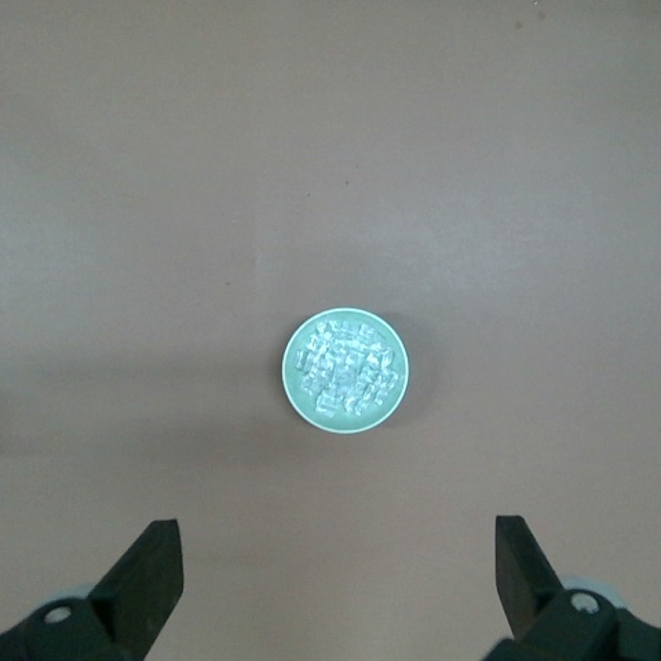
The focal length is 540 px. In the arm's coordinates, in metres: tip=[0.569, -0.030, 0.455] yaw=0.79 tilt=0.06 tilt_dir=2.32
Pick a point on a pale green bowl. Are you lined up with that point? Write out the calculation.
Pale green bowl: pixel (344, 423)
Where the gripper would land: (359, 364)
Error right in the image ~ -0.017 m
Error up in the image ~ -0.065 m
Image right, in the arm's axes = (cos(yaw), sin(yaw)) = (cos(0.79), sin(0.79)) = (0.704, 0.710)
Image up, in the arm's axes = (-sin(yaw), cos(yaw)) = (-0.710, 0.704)
Move = error right * image right + error up * image up = -0.017 * (0.704, 0.710) + (-0.065) * (-0.710, 0.704) = (0.034, -0.058) m
Target = tip + move = (0.569, -0.030) + (0.034, -0.058) = (0.603, -0.088) m
Length of the move = sqrt(0.034**2 + (-0.058)**2) = 0.067 m
Lined up (within 0.02 m)? 0.067 >= 0.02, so no
